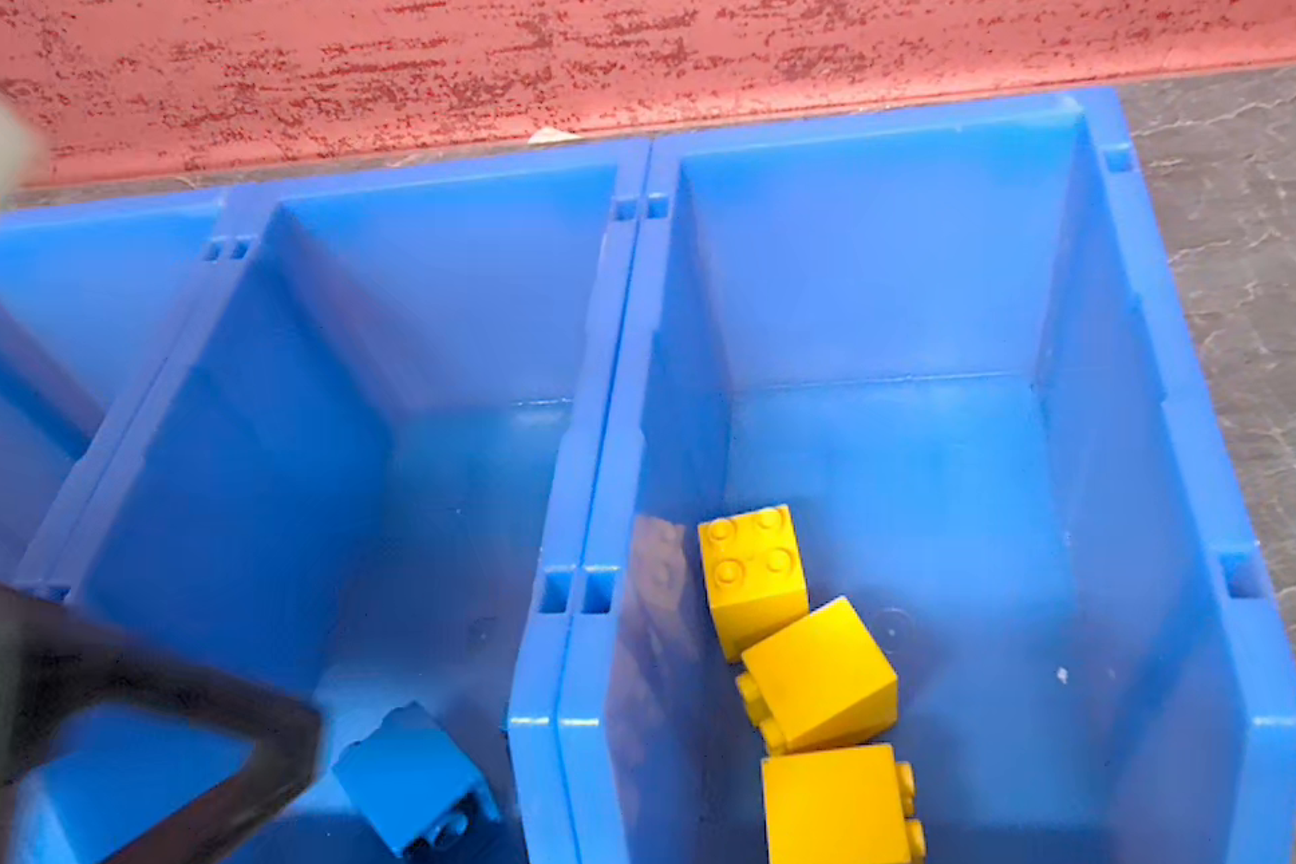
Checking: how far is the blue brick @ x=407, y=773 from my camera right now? approx. 28.2 centimetres
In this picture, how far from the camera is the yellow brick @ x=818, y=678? approx. 27.7 centimetres
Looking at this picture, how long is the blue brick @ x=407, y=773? approx. 4.9 centimetres
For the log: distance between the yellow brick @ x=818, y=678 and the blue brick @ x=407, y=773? approx. 13.1 centimetres
